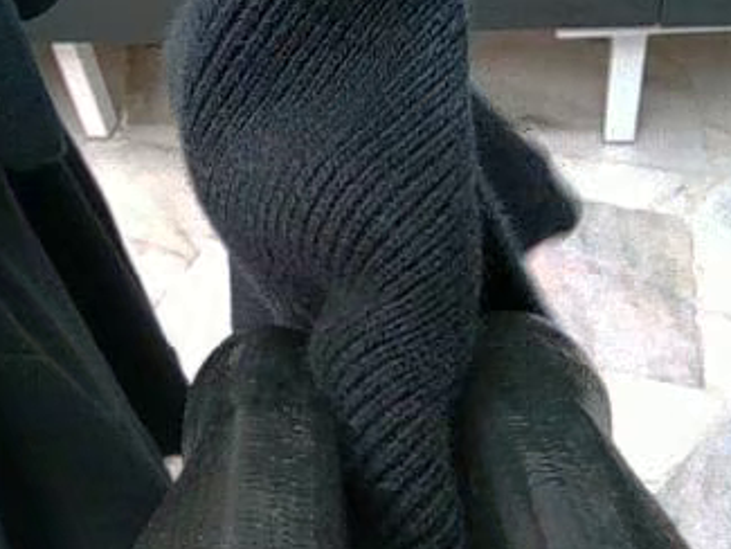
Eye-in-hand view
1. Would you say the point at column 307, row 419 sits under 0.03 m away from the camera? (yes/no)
no
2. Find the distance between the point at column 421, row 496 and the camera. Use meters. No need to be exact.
around 0.07 m
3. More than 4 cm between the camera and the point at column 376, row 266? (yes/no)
yes
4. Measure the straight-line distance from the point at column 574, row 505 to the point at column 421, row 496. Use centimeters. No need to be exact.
around 1 cm
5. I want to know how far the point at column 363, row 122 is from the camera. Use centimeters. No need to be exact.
around 7 cm
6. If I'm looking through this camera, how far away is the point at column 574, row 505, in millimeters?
around 63 mm
